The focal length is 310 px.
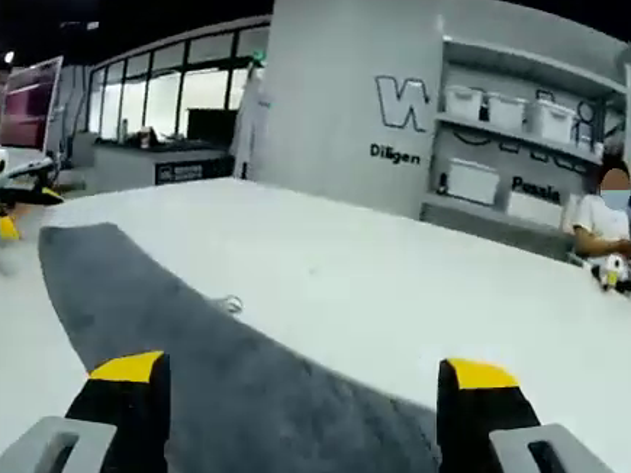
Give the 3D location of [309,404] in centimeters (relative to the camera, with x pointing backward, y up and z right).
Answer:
(-23.0, -14.0, -0.3)

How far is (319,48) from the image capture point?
8.054 ft

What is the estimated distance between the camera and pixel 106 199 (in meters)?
0.721

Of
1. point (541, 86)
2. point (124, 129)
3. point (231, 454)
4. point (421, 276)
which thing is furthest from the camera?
point (124, 129)

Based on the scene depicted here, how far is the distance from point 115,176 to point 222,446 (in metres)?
2.930

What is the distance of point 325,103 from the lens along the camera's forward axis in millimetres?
2604

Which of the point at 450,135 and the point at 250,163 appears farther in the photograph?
the point at 250,163

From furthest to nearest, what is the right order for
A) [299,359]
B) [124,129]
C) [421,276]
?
[124,129] → [421,276] → [299,359]

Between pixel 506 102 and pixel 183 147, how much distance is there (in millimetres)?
2637

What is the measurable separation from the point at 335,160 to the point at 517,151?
1639 mm

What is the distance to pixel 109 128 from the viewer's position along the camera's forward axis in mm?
5013

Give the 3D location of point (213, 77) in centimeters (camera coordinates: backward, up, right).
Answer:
(-368.9, 220.7, -139.4)

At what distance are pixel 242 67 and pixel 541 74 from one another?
338.7 cm

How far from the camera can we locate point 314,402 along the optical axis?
23.2 cm

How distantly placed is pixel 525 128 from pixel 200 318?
2297 millimetres

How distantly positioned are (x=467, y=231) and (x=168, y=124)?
14.554ft

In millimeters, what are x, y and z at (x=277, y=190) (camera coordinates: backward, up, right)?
(-1158, 174, -143)

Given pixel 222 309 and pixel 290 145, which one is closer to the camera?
pixel 222 309

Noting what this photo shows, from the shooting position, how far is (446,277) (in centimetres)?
56.3

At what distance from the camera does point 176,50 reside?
387.1cm

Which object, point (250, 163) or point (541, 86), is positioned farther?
point (250, 163)

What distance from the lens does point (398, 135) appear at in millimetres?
2499

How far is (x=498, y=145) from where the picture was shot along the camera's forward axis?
2.133 metres
